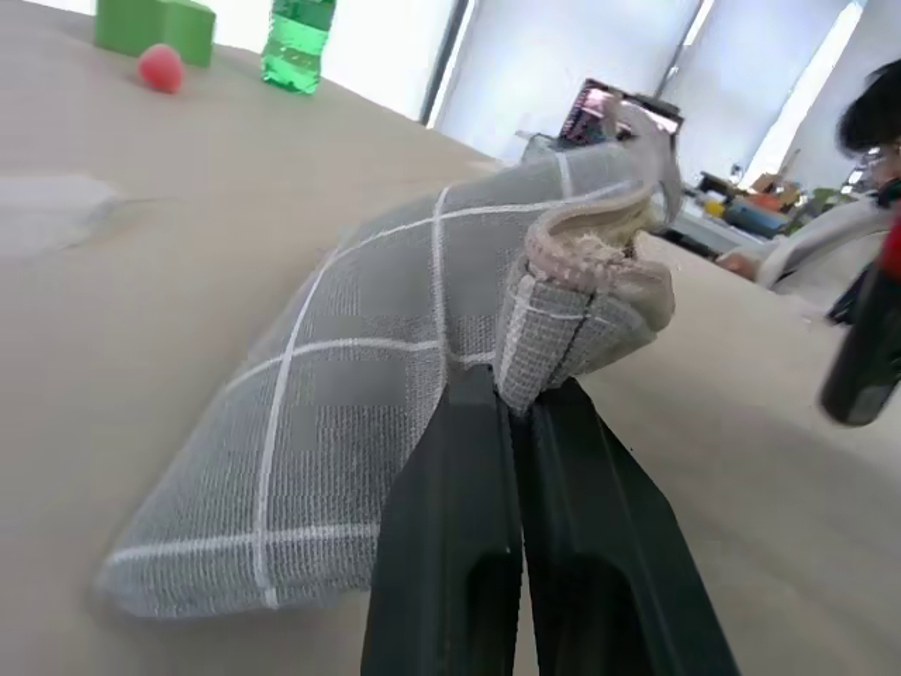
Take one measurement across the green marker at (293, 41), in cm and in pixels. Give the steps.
Actual span ≈ 5.6 cm
Edge pixels: (269, 36), (323, 47)
Span in pixels = √((323 − 269)² + (47 − 36)²) = 55 px
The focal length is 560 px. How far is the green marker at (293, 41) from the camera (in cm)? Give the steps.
Distance from the camera = focal length × actual span / span in pixels = 560 × 5.6 / 55 = 57.0 cm
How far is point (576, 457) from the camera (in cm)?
6.7
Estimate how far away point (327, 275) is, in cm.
16.8
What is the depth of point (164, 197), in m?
0.264
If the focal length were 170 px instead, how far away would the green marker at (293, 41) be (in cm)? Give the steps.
Distance from the camera = focal length × actual span / span in pixels = 170 × 5.6 / 55 = 17.3 cm
